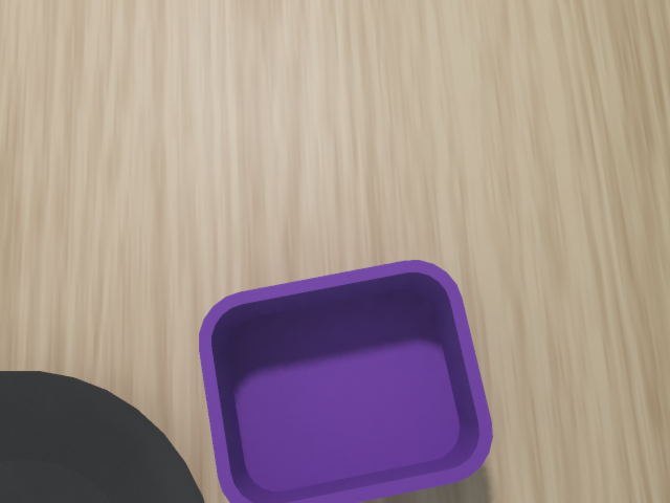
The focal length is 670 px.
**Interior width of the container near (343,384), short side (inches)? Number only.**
4

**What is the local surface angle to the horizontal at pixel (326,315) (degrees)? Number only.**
0

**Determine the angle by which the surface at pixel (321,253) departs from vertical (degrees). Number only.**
90

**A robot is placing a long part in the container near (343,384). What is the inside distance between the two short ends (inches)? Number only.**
5

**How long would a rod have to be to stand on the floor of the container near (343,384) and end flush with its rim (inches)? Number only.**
2

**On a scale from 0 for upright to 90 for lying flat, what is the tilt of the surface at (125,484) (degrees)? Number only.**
71

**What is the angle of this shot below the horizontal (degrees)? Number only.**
77

